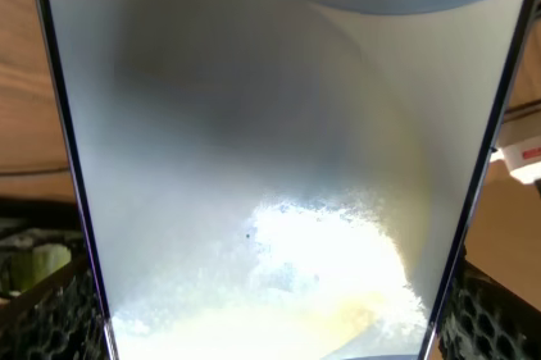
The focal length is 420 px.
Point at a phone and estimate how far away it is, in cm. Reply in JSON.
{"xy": [285, 33], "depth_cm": 6.3}
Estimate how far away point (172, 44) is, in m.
0.06
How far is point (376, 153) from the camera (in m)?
0.07
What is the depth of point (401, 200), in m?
0.08
